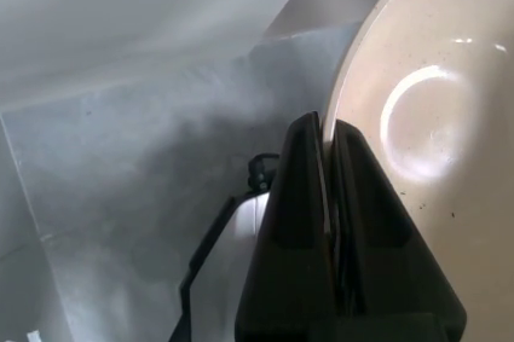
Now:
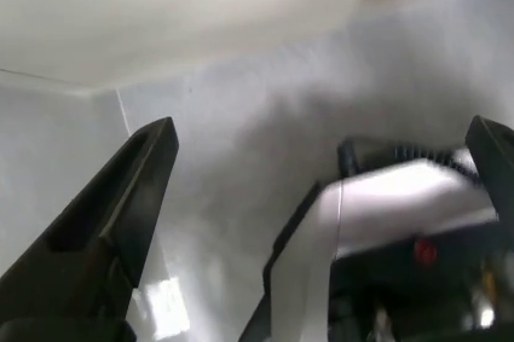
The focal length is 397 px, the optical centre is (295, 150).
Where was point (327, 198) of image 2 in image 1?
[242, 214]
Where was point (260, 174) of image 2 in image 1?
[166, 196]
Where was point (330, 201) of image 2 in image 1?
[246, 216]
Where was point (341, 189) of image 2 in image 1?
[255, 204]
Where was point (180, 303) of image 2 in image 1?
out of view
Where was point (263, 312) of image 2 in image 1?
[182, 331]
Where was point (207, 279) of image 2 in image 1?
[110, 311]
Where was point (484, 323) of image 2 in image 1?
hidden
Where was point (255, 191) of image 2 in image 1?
[161, 214]
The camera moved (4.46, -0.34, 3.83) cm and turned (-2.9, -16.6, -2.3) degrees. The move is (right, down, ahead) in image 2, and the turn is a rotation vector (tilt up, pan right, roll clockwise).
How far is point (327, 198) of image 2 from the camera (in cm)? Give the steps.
Same point in image 1: (242, 214)
Lens distortion: small
Corrected for the turn = (242, 214) rotated by (2.9, 16.6, 2.3) degrees = (356, 194)
Disparity in x = 356 - 327 = 29 px
Pixels from centre = 356 - 295 = 61 px
Depth = (focal length * move right - pixels from centre * move ahead) / disparity = (397 * 4.46 - 61 * 3.83) / 29 = (1770.62 - 233.63) / 29 = 1536.99 / 29 = 53.0 cm
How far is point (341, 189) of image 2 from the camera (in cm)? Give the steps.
Same point in image 1: (255, 204)
Lens distortion: small
Corrected for the turn = (255, 204) rotated by (2.9, 16.6, 2.3) degrees = (369, 185)
Disparity in x = 369 - 341 = 28 px
Pixels from centre = 369 - 295 = 74 px
Depth = (focal length * move right - pixels from centre * move ahead) / disparity = (397 * 4.46 - 74 * 3.83) / 28 = (1770.62 - 283.42) / 28 = 1487.2 / 28 = 53.1 cm
